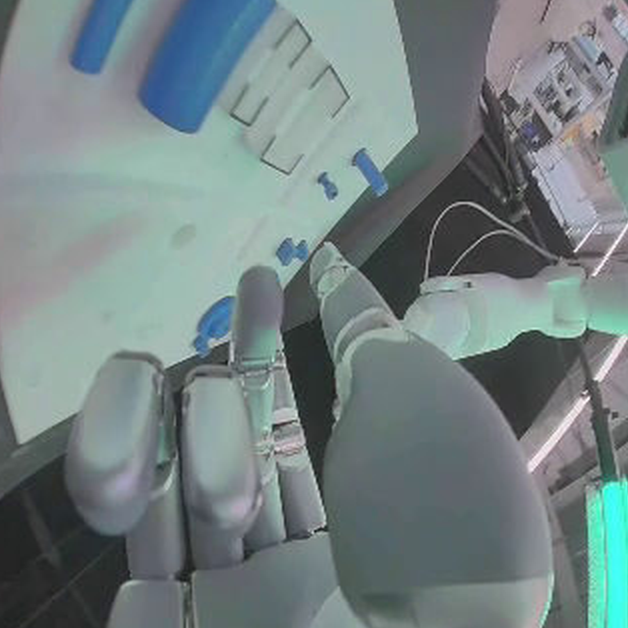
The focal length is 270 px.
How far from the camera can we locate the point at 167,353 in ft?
1.008

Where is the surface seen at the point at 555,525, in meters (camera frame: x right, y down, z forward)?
(1.996, 1.291, 1.353)

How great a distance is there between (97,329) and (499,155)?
3.009 ft

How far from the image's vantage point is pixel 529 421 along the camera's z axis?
0.929 meters

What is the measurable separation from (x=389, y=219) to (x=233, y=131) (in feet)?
1.679

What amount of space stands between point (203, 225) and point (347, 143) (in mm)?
152

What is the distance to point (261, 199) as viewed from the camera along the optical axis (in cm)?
23.7

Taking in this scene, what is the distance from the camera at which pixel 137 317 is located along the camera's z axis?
0.211 meters

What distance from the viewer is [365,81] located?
0.201m

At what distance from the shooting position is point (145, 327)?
0.232m

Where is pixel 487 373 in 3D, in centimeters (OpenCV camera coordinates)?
(70.0, 16.8, 94.2)

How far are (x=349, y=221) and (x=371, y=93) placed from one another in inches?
8.93

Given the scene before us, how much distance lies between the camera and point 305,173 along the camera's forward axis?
250mm

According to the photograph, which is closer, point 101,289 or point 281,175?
point 101,289

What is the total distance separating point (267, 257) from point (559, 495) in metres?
3.075

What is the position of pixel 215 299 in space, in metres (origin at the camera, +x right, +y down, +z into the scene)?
(-0.118, -0.017, 0.314)

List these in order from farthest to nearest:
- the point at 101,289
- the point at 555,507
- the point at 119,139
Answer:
1. the point at 555,507
2. the point at 101,289
3. the point at 119,139

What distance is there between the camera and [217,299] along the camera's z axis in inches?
12.49

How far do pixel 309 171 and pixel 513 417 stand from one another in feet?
3.918

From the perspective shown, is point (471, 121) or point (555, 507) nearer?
point (471, 121)

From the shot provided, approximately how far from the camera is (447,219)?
693 mm

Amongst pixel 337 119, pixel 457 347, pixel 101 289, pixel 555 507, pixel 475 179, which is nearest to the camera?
pixel 101 289
